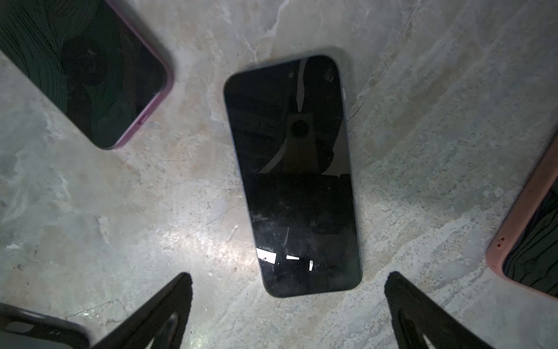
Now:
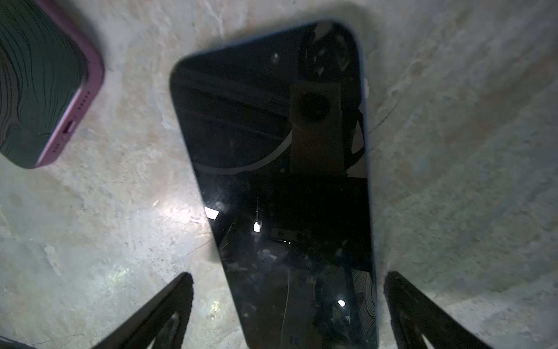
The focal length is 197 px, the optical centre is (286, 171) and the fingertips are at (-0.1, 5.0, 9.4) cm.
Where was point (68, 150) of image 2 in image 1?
[135, 137]
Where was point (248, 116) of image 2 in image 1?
[271, 110]
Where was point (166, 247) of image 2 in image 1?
[203, 211]
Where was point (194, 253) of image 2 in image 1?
[225, 214]
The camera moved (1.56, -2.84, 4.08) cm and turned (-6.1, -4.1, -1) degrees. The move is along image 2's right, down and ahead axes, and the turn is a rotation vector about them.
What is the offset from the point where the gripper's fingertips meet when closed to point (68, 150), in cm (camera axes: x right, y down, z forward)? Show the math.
Match in image 1: (135, 137)
Lens distortion: small
With the camera's turn undone = (135, 137) rotated by (6.1, 4.1, 1) degrees = (154, 115)
Disparity in x = 154 - 68 = 86 px
Pixels from centre = 154 - 286 = -132 px
Depth = (focal length × move right - pixels from centre × move ahead) / disparity = (197 × 1.56 - (-132) × 4.08) / 86 = (307.32 - (-538.56)) / 86 = 845.88 / 86 = 9.8 cm
Right of the camera = (x - centre x) × depth / focal length = (68 - 286) × 9.8 / 197 = -10.8 cm
Down from the camera = (y - centre y) × depth / focal length = (150 - 171) × 9.8 / 197 = -1.0 cm
Offset = (right, down, depth) - fingertips = (-10.8, -1.0, 9.8) - (-0.1, 5.0, 9.4) = (-10.7, -6.0, 0.4) cm
Between the fingers? no
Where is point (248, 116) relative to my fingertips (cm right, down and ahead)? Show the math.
Match in image 1: (271, 110)
Lens distortion: small
With the camera's turn undone = (271, 110) rotated by (6.1, 4.1, 1) degrees = (286, 86)
Disparity in x = 286 - 248 = 38 px
Pixels from centre = 286 - 286 = 0 px
Depth = (focal length × move right - pixels from centre × move ahead) / disparity = (197 × 1.56 - 0 × 4.08) / 38 = (307.32 - 0) / 38 = 307.32 / 38 = 8.1 cm
Right of the camera ≈ -1.6 cm
Down from the camera ≈ -2.1 cm
Offset = (right, down, depth) - fingertips = (-1.6, -2.1, 8.1) - (-0.1, 5.0, 9.4) = (-1.5, -7.1, -1.3) cm
Between the fingers? no
